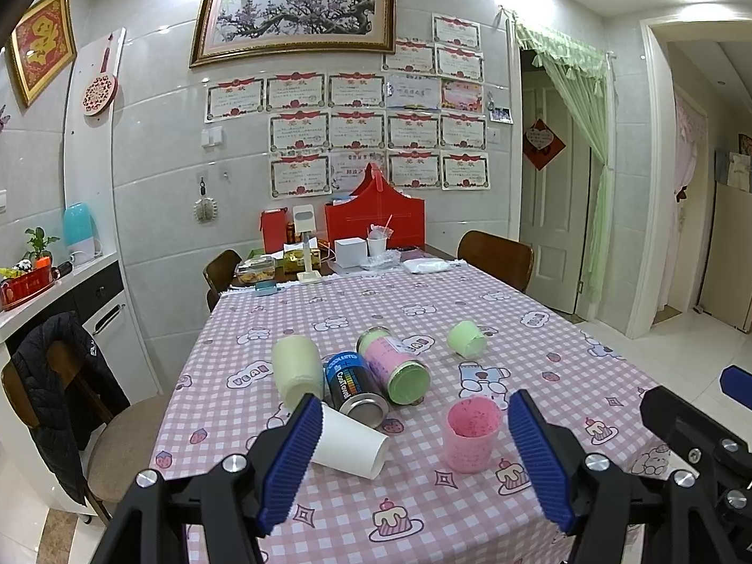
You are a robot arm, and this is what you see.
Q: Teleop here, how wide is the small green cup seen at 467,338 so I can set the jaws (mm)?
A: 69 mm
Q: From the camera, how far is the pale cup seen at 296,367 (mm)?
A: 424 mm
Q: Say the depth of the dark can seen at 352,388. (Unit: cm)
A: 39.0 cm
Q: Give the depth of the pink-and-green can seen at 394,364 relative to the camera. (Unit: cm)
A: 44.1 cm
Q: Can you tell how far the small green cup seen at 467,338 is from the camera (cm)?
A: 54.5 cm
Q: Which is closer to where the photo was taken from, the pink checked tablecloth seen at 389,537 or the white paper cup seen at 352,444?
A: the pink checked tablecloth
